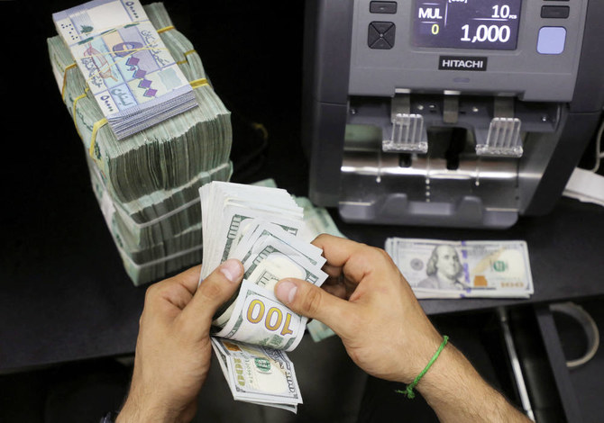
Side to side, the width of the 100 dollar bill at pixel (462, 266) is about 0.056 m.
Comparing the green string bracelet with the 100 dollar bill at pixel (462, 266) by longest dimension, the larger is the 100 dollar bill.
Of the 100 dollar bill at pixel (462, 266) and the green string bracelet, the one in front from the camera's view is the green string bracelet.
